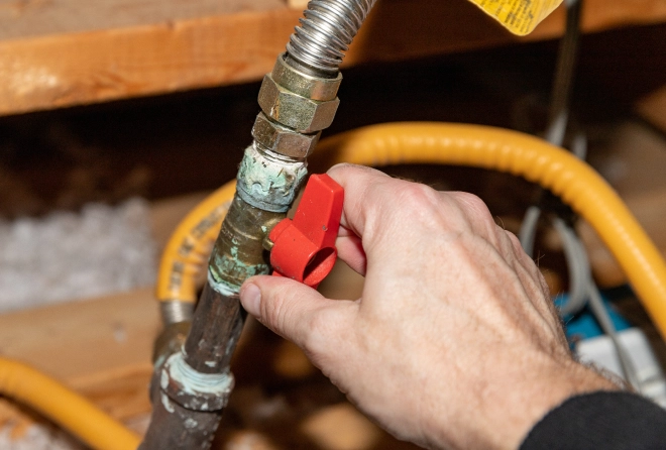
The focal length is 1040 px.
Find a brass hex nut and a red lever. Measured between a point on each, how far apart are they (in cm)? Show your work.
Brass hex nut: at (296, 108), depth ≈ 51.5 cm
Red lever: at (309, 233), depth ≈ 52.5 cm
Offset in the image plane ≈ 6.2 cm
Depth offset = 52.5 - 51.5 = 1.0 cm
Distance = √(offset in the image plane² + depth offset²) = √(6.2² + 1.0²) = 6.3 cm
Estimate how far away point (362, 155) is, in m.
0.65
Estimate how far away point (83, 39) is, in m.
0.59
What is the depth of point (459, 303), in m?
0.50
